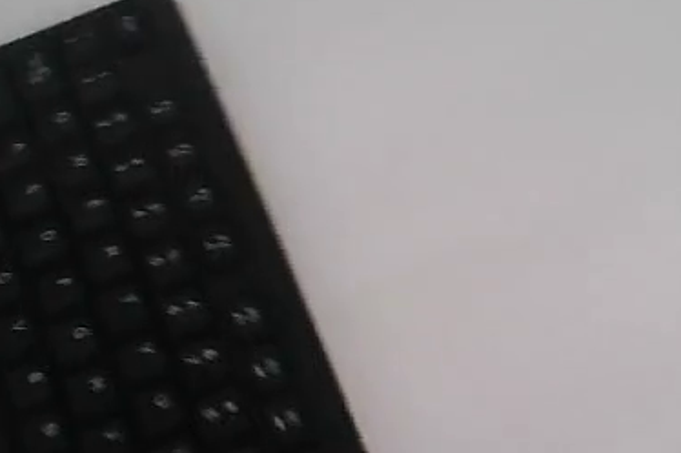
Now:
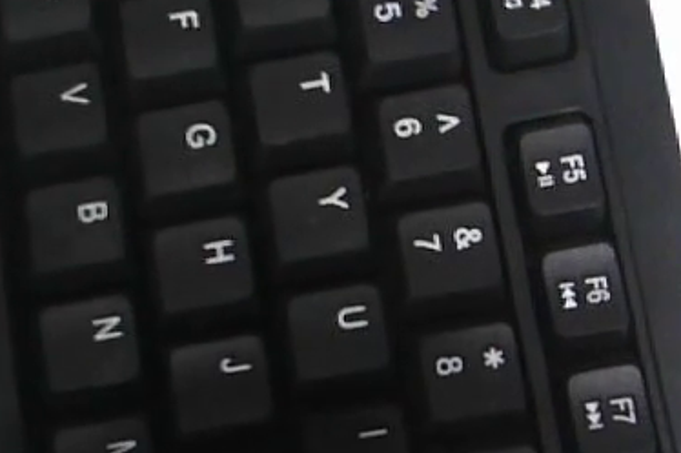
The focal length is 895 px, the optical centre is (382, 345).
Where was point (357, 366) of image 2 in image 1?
[170, 428]
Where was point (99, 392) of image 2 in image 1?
out of view
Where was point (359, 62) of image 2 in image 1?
[155, 292]
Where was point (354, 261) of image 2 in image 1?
[164, 381]
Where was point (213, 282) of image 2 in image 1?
[100, 403]
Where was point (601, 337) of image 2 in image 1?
[280, 394]
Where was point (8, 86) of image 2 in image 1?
out of view
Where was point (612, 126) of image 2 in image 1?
[275, 300]
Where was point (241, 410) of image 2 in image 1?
out of view
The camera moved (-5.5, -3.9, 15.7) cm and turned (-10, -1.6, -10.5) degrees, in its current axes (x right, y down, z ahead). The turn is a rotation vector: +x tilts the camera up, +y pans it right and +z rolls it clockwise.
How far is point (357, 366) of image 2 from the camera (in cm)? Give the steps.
Match in image 1: (170, 428)
Lens distortion: small
Corrected for the turn = (170, 428) rotated by (10, 1.6, 10.5) degrees = (198, 235)
Parallax in x = 198 - 357 = -159 px
Pixels from centre = 198 - 382 = -184 px
Depth = (focal length · move right - pixels from centre · move ahead) / parallax = (895 · (-5.5) - (-184) · 15.7) / (-159) = (-4922.5 - (-2888.8)) / (-159) = -2033.7 / (-159) = 12.8 cm
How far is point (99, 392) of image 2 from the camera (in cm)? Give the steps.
Match in image 1: out of view, so can't triangulate
Depth by eye ≈ 13.4 cm
